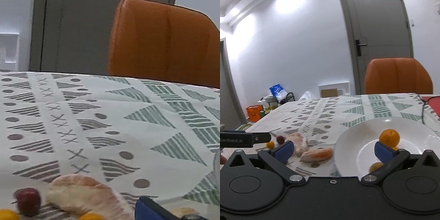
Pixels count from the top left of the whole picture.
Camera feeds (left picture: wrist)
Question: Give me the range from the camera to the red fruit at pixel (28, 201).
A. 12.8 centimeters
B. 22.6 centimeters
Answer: B. 22.6 centimeters

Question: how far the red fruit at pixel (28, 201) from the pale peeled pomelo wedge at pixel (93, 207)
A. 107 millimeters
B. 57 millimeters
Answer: B. 57 millimeters

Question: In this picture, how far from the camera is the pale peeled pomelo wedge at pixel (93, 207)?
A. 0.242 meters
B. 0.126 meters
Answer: A. 0.242 meters

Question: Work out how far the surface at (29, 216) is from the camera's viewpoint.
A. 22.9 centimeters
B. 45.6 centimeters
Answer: A. 22.9 centimeters

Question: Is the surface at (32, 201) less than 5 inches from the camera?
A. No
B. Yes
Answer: A. No

